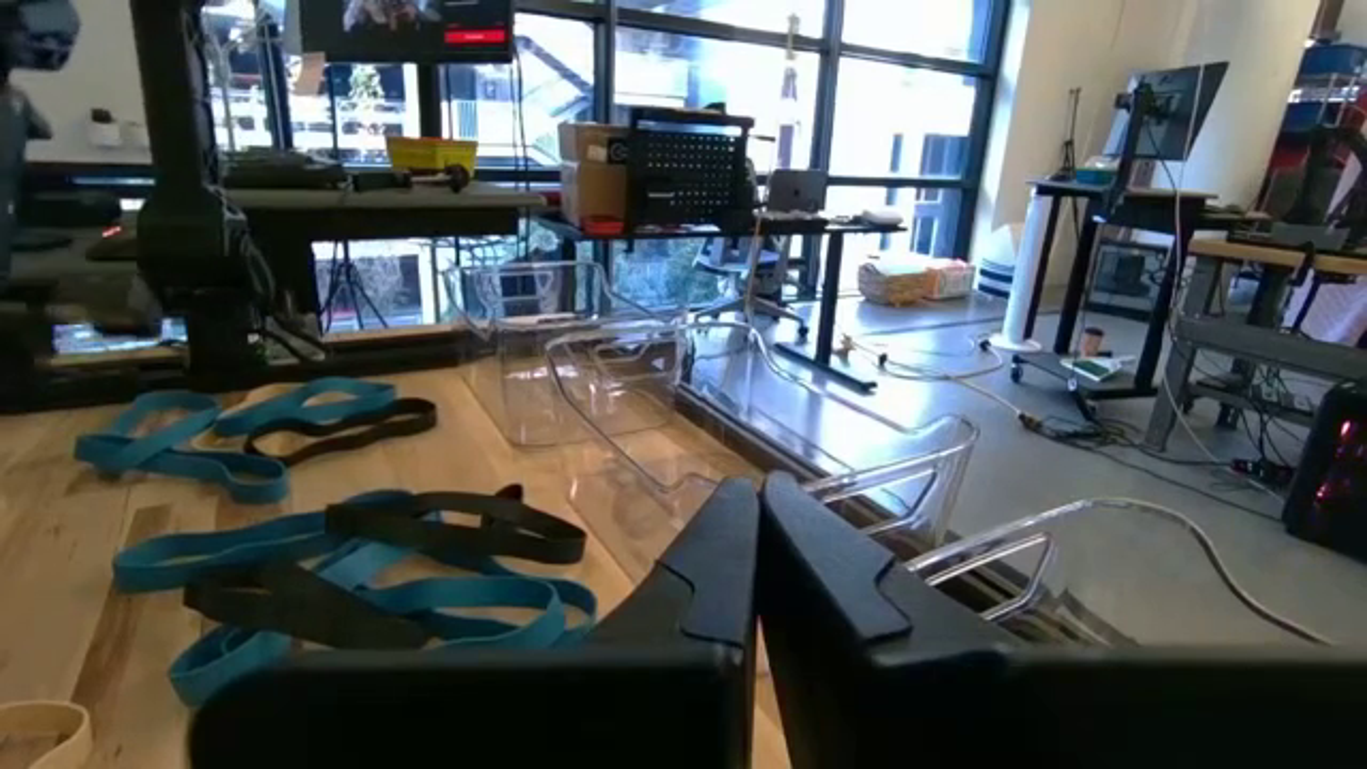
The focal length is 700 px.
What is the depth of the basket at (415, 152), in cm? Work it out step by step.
Real span ≈ 15.4 cm
Edge pixels: (388, 152), (474, 157)
Span in pixels = √((474 − 388)² + (157 − 152)²) = 86 px
Depth = focal length × real span ÷ span in pixels = 700 × 15.4 ÷ 86 = 125.3 cm
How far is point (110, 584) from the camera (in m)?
0.370
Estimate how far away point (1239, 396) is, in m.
2.787
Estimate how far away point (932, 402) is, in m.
3.269
